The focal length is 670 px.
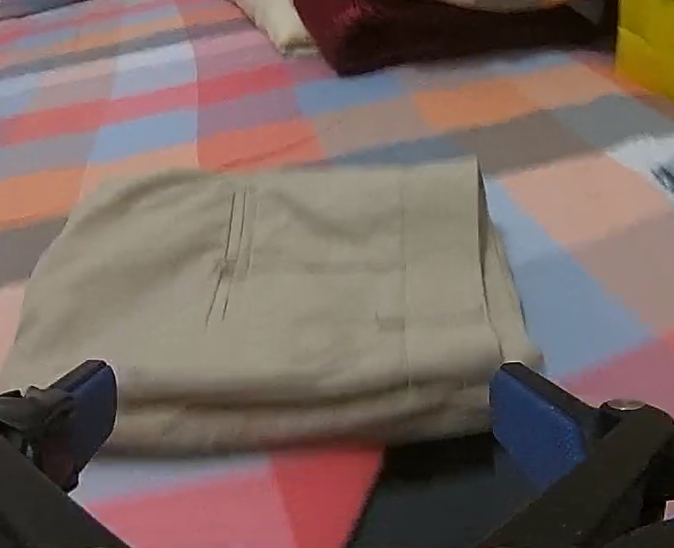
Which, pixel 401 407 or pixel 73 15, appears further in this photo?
pixel 73 15

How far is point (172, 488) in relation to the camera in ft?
0.844

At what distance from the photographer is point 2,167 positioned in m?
0.560

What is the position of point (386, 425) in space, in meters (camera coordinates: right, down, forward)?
(0.020, 0.062, 0.269)

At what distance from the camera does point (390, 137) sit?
0.542m

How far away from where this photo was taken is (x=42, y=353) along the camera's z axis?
0.315 m

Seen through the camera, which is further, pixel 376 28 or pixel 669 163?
pixel 376 28

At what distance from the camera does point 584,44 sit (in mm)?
720

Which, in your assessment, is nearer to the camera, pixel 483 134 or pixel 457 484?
pixel 457 484

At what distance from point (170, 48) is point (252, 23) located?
0.146 meters

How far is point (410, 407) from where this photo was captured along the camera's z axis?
26.5 cm

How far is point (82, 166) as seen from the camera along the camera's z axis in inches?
21.41

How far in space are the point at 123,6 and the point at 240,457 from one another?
44.78 inches

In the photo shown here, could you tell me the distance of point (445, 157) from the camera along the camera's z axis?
19.65 inches

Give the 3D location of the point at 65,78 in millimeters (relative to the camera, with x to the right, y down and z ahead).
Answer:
(-353, -249, 798)

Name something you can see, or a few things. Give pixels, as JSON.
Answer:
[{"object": "pants", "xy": [275, 301]}]

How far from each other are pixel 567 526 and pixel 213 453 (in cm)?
22.6

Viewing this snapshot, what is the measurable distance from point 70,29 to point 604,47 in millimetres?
874
